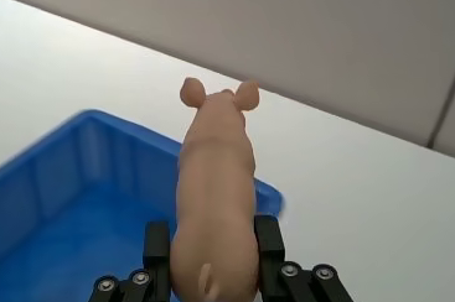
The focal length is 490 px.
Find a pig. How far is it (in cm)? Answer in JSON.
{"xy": [215, 243], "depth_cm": 15.6}
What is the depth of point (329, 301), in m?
0.137
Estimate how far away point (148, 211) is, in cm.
40.1
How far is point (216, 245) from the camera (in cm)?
15.6
